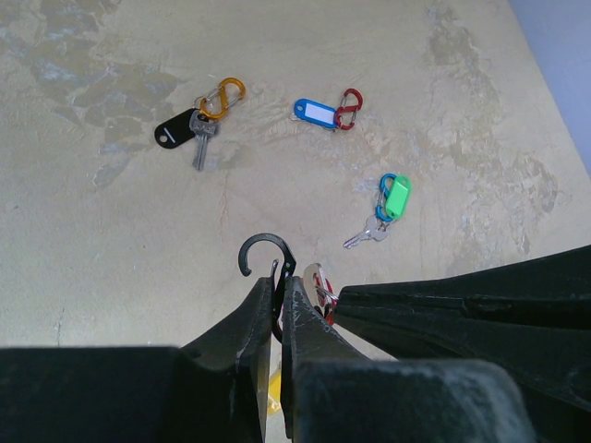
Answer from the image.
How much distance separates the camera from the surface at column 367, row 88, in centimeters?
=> 38.5
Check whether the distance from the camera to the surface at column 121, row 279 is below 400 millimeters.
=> yes
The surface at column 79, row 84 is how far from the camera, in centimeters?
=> 28.3
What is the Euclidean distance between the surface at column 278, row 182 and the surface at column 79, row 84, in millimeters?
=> 178
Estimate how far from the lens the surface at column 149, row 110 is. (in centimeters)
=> 29.8
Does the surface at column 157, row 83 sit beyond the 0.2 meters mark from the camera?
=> yes
